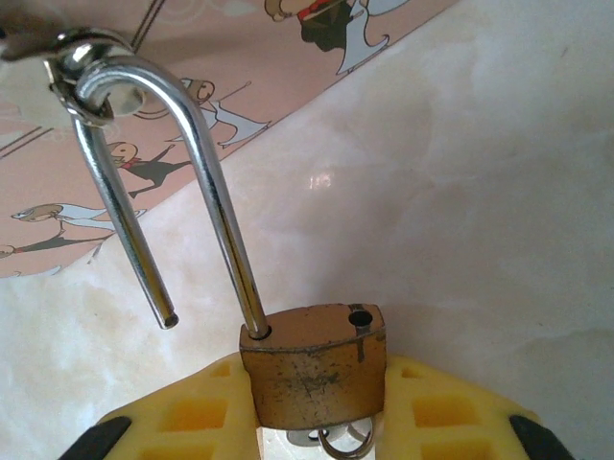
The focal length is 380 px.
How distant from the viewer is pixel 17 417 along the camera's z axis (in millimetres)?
169

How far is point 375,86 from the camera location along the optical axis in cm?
9.6

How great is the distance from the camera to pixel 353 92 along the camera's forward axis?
99 mm

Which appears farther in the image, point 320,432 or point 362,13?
point 362,13

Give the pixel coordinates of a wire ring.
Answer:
(345,444)

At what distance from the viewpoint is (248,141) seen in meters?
0.11

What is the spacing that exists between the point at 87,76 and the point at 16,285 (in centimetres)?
15.4

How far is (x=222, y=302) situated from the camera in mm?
118

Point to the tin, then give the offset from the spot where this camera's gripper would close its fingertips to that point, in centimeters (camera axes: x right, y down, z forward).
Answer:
[249,57], offset (-1.3, -7.4, -1.2)

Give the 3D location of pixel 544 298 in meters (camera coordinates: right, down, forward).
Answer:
(0.051, 0.014, 0.080)

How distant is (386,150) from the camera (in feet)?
0.31

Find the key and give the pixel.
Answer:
[303, 439]

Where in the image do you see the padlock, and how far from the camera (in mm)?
(312,369), 76 mm

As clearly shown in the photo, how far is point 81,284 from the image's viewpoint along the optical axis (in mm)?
149

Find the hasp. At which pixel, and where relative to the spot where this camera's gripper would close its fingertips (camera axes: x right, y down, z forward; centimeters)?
(91, 67), offset (-3.5, -6.2, -3.3)

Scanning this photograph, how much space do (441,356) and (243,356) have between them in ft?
0.15

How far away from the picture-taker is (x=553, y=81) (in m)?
0.08

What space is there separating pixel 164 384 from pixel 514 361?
4.26 inches

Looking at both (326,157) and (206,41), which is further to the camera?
(326,157)

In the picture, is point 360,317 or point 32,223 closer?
point 360,317

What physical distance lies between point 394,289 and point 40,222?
102 mm

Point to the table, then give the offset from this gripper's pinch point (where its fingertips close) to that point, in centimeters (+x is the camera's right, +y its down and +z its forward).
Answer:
(460,192), offset (3.5, -4.5, -0.6)

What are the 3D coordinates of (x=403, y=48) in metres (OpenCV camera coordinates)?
(0.024, -0.046, 0.093)
